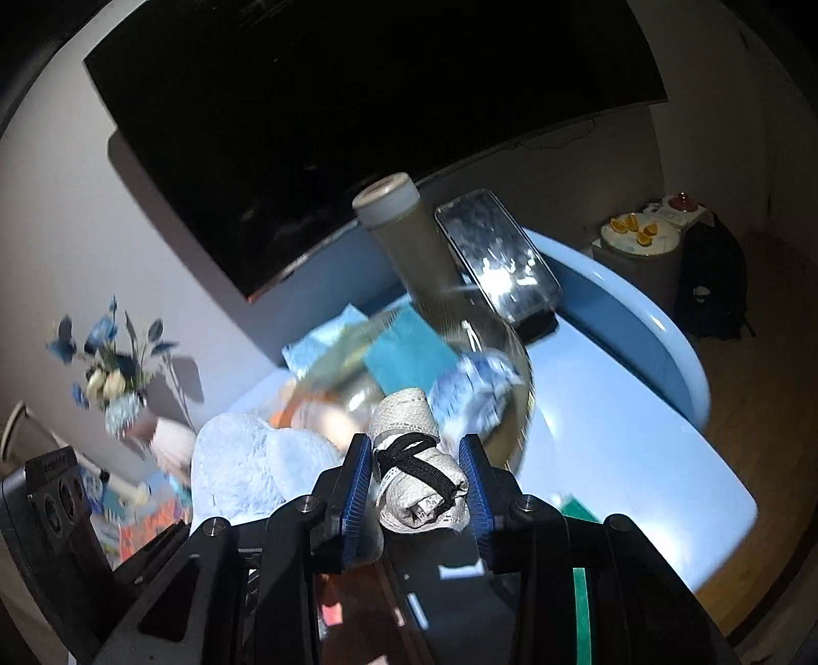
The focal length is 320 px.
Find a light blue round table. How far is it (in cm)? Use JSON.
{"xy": [629, 409], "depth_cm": 23.3}
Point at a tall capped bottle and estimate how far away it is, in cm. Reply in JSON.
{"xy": [409, 241], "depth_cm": 31.6}
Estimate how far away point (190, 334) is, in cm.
47.2
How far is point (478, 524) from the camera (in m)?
0.08
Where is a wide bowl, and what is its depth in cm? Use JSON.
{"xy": [517, 358], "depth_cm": 25.0}
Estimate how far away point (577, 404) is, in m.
0.27
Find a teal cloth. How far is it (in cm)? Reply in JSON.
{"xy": [409, 353], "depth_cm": 35.1}
